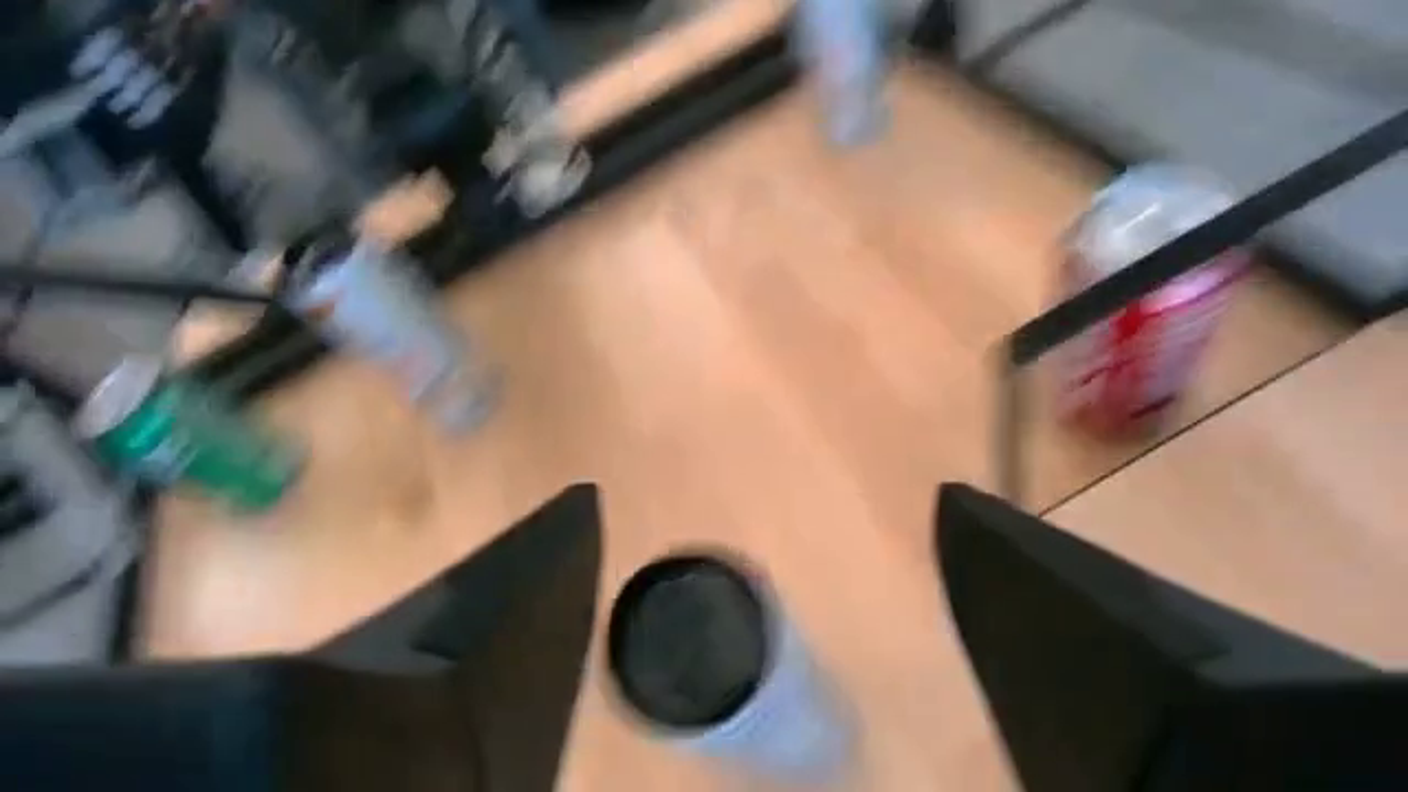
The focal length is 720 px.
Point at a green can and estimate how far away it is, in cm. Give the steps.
Position in the image: (168, 432)
Opposite edges: (162, 485), (216, 397)
Size in the image = sqrt((216 - 162)^2 + (485 - 397)^2) = 103 px
True size: about 6.8 cm
Depth = focal length * true size / size in the image = 720 * 6.8 / 103 = 47.5 cm
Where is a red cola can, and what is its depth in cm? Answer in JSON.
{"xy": [1127, 364], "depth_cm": 31.1}
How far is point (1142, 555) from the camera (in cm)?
28.5
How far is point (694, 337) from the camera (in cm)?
49.2
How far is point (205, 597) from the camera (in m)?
0.500
